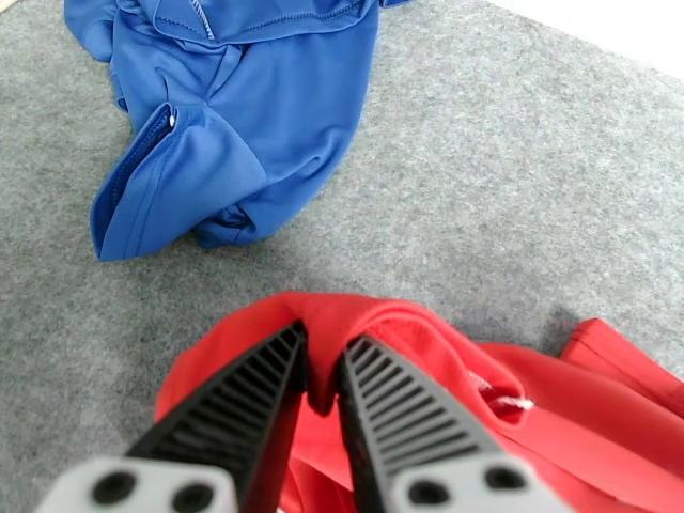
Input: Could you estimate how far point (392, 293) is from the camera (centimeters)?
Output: 29.3
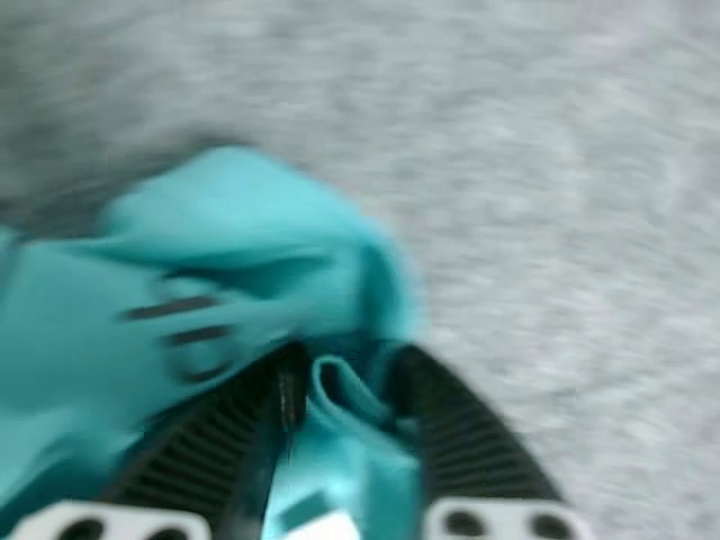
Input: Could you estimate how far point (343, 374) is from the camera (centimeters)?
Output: 11.7
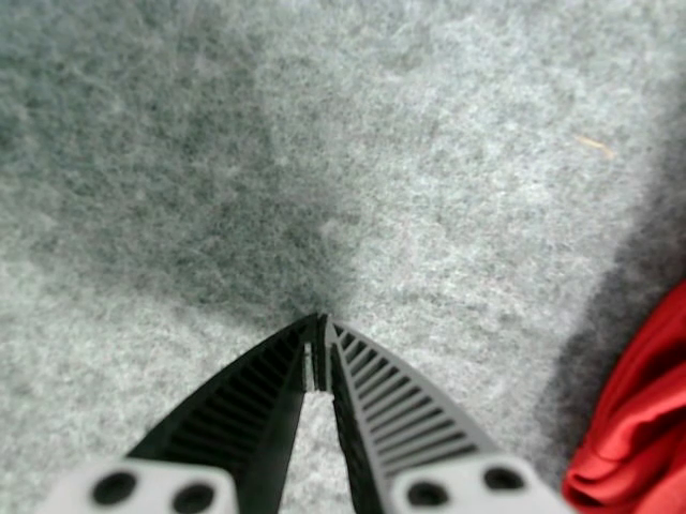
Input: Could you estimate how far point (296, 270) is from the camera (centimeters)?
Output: 12.1
